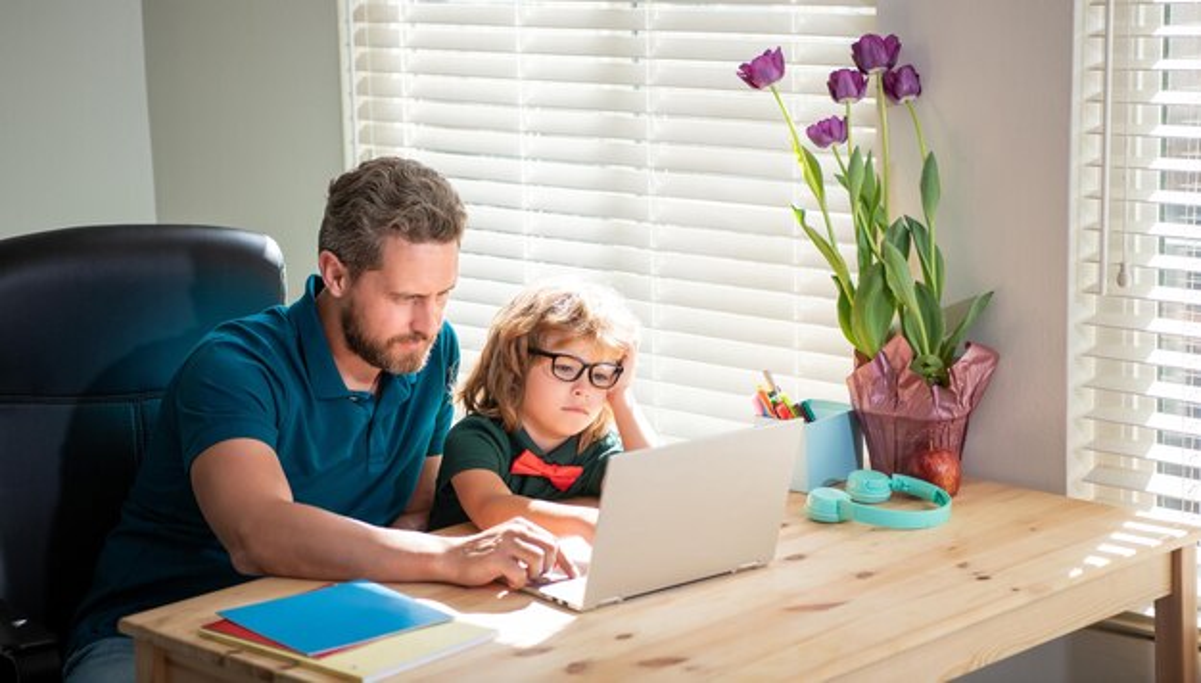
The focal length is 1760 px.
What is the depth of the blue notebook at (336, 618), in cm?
203.1
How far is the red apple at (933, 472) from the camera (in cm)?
258.0
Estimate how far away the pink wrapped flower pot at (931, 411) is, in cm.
261.5
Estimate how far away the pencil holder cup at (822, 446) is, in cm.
266.6
